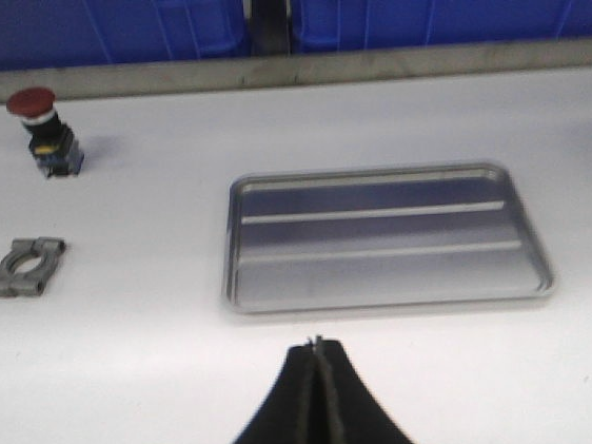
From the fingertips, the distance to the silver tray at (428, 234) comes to 30.7 cm.
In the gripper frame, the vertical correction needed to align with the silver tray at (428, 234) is 6.7 cm down.
